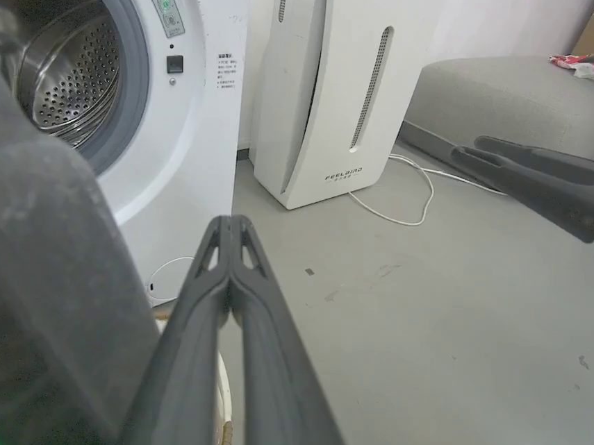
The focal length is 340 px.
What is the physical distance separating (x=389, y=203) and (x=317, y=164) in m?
0.331

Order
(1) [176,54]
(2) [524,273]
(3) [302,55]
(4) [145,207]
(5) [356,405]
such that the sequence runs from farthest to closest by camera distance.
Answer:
(2) [524,273] > (3) [302,55] > (5) [356,405] > (4) [145,207] > (1) [176,54]

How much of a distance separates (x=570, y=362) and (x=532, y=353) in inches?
3.14

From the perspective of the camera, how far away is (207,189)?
55.2 centimetres

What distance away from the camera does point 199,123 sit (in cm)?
46.8

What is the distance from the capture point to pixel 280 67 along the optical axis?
85.6 cm

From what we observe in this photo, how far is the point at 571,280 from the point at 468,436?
2.020 ft

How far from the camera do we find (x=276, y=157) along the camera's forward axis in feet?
3.226

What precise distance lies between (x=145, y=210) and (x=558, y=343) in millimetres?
903

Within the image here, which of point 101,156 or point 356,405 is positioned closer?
point 101,156

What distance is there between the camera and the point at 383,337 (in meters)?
0.745

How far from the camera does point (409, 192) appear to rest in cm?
122.1

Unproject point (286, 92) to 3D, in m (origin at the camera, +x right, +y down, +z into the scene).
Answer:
(-0.028, -0.334, 0.866)

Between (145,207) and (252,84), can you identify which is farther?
(252,84)

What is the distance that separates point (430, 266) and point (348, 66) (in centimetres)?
54.1

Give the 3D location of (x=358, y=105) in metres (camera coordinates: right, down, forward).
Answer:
(0.148, -0.292, 0.866)

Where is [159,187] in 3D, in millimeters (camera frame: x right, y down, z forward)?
(-211, -53, 495)

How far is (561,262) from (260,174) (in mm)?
890

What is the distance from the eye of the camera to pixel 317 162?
0.932 metres

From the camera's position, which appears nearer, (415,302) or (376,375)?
(376,375)

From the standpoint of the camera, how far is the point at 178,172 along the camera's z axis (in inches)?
19.57

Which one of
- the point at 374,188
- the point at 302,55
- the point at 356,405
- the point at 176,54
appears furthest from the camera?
the point at 374,188

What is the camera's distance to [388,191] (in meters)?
1.205
